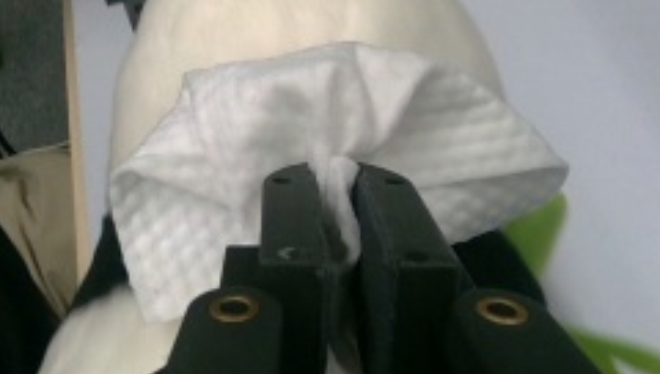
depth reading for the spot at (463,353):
67 millimeters.
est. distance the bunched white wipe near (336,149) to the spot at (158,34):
72 millimeters.
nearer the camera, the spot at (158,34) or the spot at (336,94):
The spot at (336,94).
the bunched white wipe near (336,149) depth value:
113 millimeters.
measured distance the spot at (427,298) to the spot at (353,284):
21 millimeters.
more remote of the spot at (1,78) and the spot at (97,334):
The spot at (1,78).
